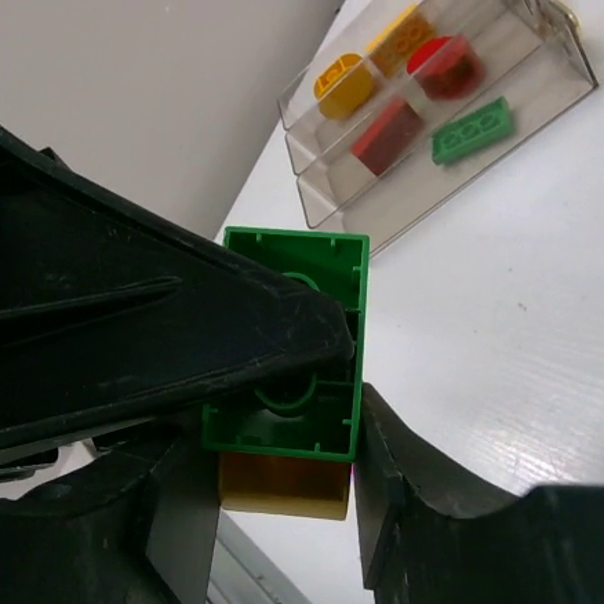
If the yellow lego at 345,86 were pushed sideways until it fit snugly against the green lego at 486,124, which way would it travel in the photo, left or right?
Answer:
right
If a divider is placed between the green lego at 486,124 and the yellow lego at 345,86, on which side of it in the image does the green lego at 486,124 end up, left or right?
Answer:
right
